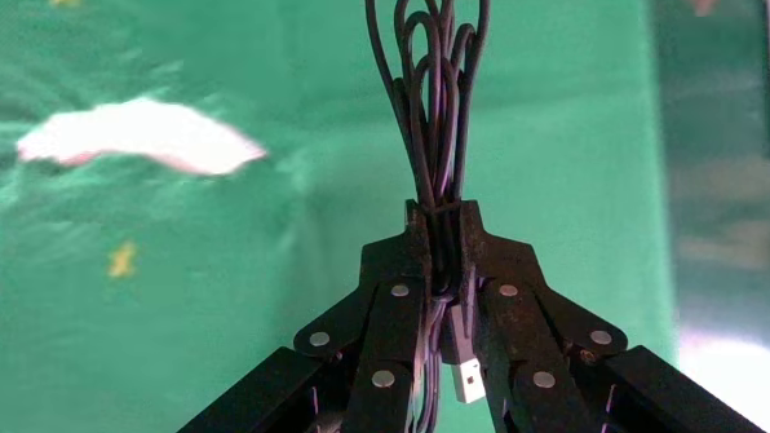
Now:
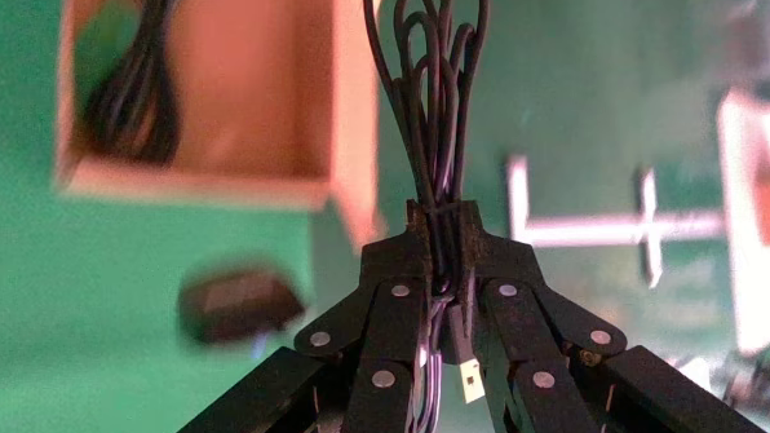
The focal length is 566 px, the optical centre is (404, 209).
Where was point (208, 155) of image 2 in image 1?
out of view
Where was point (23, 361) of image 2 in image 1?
[377, 109]
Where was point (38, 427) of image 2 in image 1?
[397, 181]
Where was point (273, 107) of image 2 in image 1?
out of view
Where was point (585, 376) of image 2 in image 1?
on the gripper
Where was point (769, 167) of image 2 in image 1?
out of view
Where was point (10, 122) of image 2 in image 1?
out of view
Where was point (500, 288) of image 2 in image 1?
on the gripper
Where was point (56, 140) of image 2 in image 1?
out of view
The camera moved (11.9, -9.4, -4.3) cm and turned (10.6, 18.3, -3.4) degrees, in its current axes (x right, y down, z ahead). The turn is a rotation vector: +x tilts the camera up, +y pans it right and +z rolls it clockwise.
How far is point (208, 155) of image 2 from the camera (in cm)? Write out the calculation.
In image 1: out of view, so can't triangulate
Depth ≈ 42.8 cm
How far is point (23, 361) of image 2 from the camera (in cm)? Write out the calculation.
In image 1: (377, 109)
Lens distortion: small
Without the rotation = (377, 109) rotated by (-10.6, -18.3, 3.4) degrees = (191, 205)
Disparity in x = 191 - 23 = 168 px
Pixels from centre = 191 - 404 = -213 px
Depth = (focal length · move right - pixels from centre · move ahead) / disparity = (566 · 11.9 - (-213) · (-4.3)) / 168 = (6735.4 - 915.9) / 168 = 5819.5 / 168 = 34.6 cm
